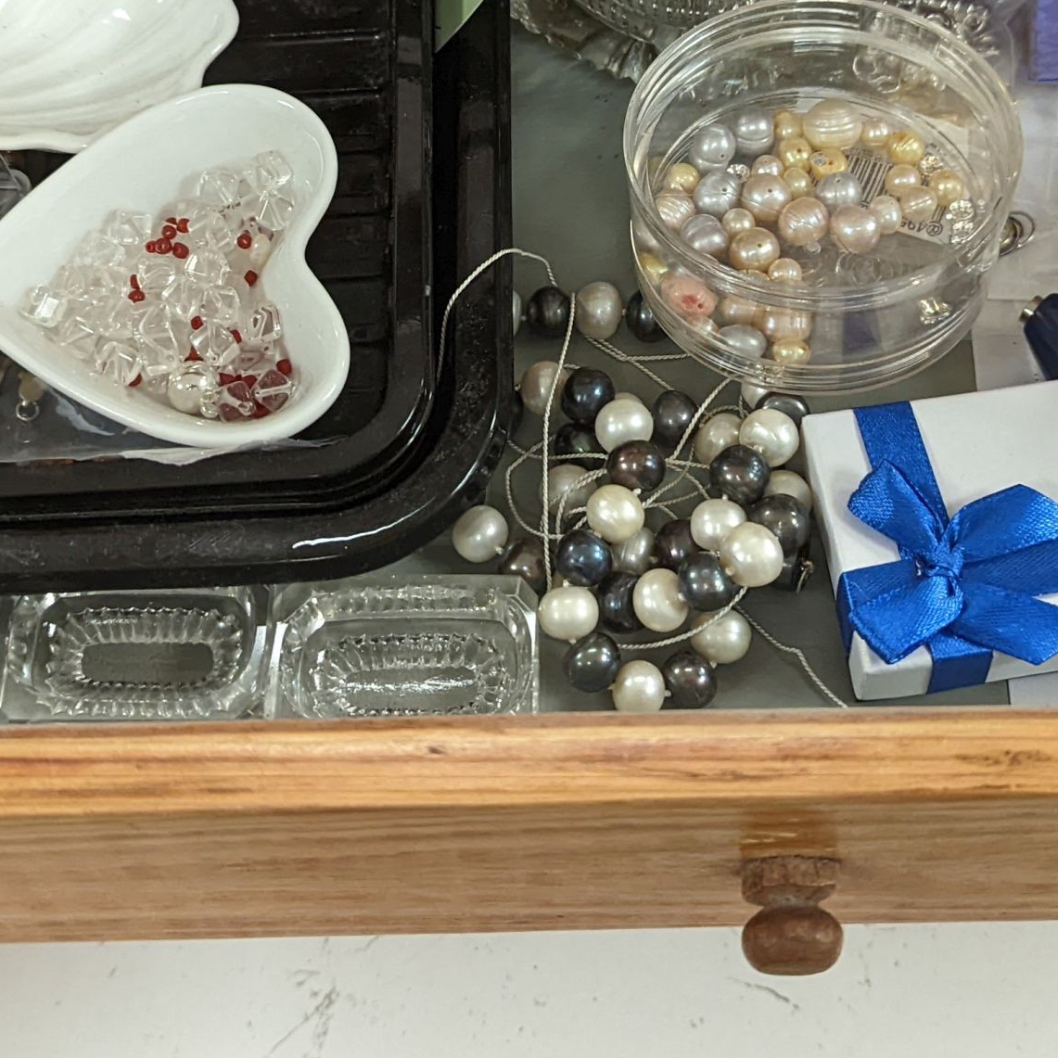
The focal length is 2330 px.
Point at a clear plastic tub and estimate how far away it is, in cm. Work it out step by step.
Location: (819, 252)
Opposite edges: (738, 375), (897, 10)
Size in pixels = √((897 − 738)² + (375 − 10)²) = 398 px
Real size ≈ 8.3 cm
Depth = focal length × real size ÷ size in pixels = 2330 × 8.3 ÷ 398 = 48.6 cm
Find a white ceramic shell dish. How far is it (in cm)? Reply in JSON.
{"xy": [34, 27], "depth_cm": 46.0}
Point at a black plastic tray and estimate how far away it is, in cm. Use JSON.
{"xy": [101, 491], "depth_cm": 41.6}
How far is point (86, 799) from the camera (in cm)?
34.5
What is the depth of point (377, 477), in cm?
42.2
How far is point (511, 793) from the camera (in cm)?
34.6
